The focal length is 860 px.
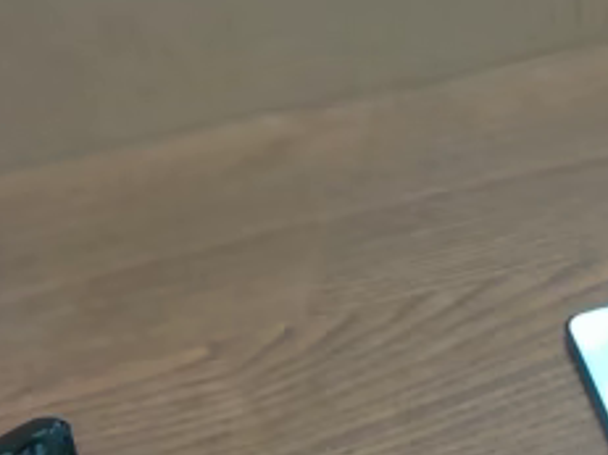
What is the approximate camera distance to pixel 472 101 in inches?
22.11

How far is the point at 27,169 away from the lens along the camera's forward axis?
641mm

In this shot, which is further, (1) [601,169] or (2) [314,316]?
(1) [601,169]

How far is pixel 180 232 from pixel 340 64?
18.4 cm

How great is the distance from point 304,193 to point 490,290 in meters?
0.159

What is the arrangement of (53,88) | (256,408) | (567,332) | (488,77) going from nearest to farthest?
(567,332), (256,408), (488,77), (53,88)

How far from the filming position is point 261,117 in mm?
624

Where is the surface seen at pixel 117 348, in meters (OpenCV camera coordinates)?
(-0.083, 0.055, 0.431)

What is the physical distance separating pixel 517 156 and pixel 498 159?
0.011 metres

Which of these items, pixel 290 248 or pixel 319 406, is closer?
pixel 319 406

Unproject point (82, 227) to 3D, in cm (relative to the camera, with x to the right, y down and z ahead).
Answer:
(-12.6, -0.1, 54.6)

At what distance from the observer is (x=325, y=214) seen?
486mm

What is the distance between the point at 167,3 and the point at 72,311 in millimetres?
234

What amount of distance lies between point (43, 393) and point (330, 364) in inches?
5.18

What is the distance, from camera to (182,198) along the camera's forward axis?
1.793ft

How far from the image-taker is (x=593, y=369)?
318mm

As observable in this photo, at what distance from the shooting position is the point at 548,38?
0.600 metres

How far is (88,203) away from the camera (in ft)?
1.877

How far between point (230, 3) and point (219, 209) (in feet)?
0.529

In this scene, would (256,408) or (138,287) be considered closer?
(256,408)

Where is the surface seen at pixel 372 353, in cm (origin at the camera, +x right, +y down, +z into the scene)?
(3.0, 5.4, 37.5)

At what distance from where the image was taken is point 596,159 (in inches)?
18.04

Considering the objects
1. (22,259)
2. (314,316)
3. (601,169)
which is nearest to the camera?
(314,316)
